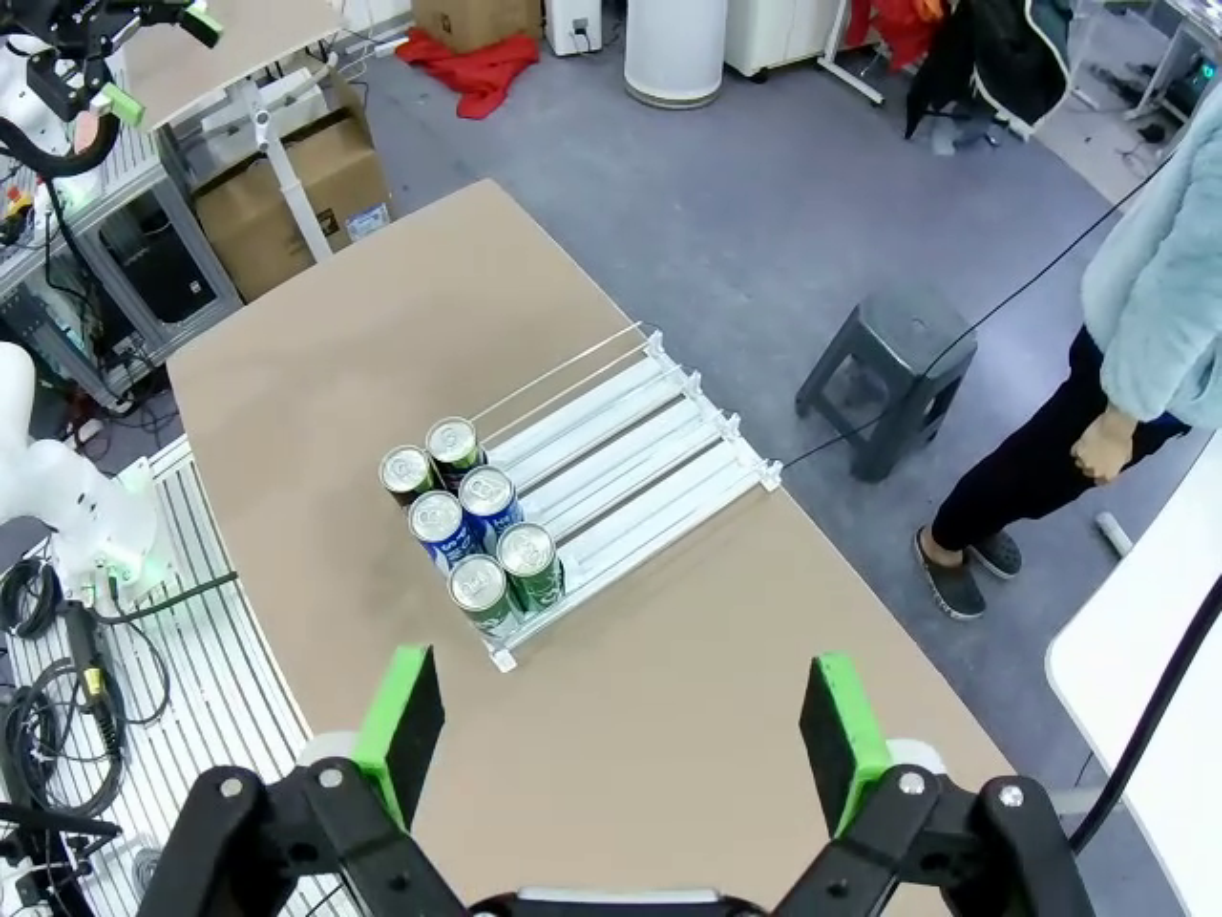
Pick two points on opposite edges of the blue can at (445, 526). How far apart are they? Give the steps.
Physical size ≈ 4.6 cm
Edge pixels: (422, 543), (463, 515)
Size in pixels = √((463 - 422)² + (543 - 515)²) = 50 px
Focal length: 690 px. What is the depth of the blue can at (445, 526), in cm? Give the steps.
Depth = focal length · physical size / size in pixels = 690 · 4.6 / 50 = 63.5 cm
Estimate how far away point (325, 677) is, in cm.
69.2
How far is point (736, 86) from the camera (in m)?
2.543
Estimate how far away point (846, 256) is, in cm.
213.0
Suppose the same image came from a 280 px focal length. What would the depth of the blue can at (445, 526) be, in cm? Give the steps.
Depth = focal length · physical size / size in pixels = 280 · 4.6 / 50 = 25.8 cm
